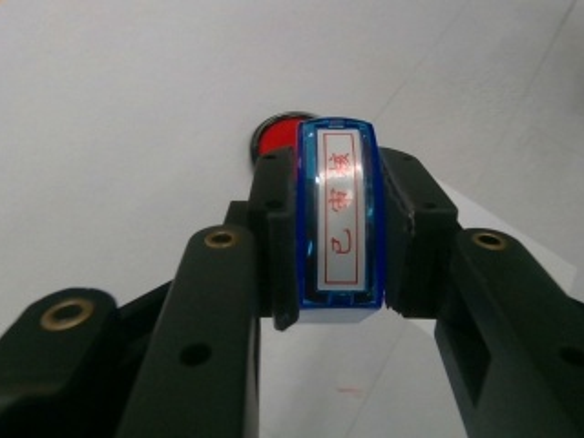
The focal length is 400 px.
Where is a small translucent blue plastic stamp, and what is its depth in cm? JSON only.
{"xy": [340, 192], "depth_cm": 10.2}
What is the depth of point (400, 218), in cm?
9.1
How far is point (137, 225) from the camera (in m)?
0.242
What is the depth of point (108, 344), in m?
0.061
